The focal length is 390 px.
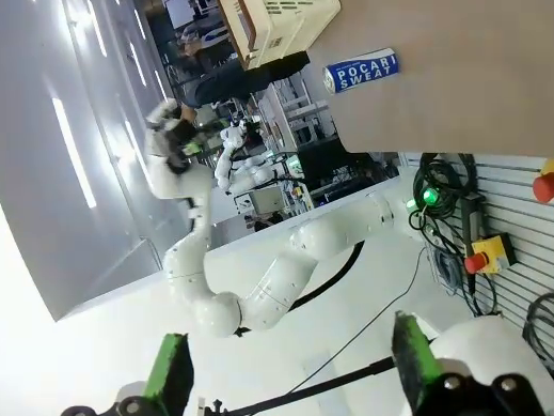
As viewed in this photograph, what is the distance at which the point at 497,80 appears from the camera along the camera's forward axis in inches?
16.04

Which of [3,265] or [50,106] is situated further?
[50,106]

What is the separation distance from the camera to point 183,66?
7.021 metres

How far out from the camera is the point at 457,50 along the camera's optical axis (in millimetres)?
459

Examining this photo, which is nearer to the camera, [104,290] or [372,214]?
[372,214]

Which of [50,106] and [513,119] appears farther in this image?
[50,106]

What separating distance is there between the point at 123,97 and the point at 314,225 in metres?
5.194

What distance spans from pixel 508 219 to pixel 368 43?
0.466 meters

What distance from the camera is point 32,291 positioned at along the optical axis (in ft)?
6.663

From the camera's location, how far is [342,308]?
6.650 feet

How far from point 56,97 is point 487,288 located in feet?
12.293

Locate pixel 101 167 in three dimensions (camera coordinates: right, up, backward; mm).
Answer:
(-1915, 457, -3889)

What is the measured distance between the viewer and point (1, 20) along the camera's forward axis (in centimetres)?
234.6

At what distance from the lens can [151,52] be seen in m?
6.838

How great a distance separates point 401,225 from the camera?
997 mm

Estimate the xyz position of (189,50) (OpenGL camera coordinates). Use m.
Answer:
(-1.690, 3.006, -6.811)

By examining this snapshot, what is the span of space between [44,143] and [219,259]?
201.6 cm
